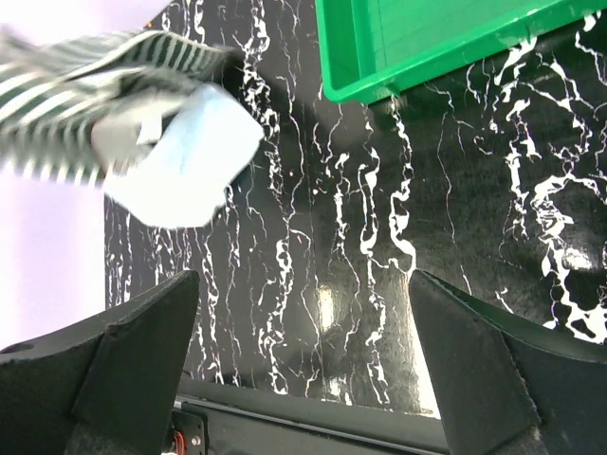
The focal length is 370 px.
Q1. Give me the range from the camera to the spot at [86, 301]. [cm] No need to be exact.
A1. 82 centimetres

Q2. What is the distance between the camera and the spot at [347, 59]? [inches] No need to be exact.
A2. 16 inches

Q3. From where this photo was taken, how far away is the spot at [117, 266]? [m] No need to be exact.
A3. 0.79 metres

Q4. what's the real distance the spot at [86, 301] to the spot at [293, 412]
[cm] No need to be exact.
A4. 59 centimetres

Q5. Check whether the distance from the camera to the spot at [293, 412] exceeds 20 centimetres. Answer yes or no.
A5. Yes

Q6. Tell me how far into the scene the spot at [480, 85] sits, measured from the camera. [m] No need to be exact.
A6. 0.35 metres

